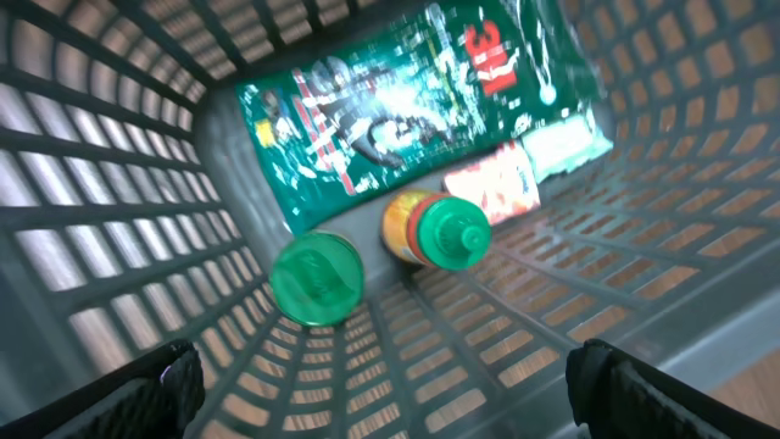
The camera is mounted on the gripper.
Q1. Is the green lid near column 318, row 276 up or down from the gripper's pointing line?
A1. Down

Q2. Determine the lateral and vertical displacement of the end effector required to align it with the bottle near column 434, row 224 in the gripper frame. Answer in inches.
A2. Right by 1.1 in / down by 1.4 in

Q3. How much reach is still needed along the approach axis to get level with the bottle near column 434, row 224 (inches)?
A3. About 5.6 in

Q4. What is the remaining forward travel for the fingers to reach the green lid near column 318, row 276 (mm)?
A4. About 163 mm

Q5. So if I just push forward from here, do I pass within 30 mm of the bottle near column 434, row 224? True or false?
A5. False

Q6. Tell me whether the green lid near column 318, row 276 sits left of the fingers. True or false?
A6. True

